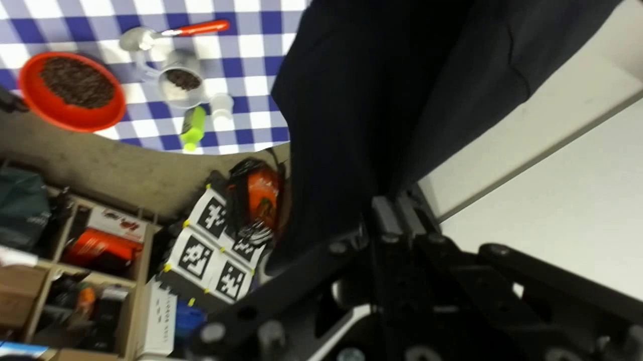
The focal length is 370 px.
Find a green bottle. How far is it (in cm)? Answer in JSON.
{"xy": [191, 136], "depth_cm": 74.8}
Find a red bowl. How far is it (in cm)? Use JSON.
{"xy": [74, 118], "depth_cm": 72.8}
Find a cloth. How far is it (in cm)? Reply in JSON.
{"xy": [45, 25], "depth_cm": 63.2}
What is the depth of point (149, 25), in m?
0.66
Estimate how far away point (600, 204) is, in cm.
115.6
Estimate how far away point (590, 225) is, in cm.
115.7
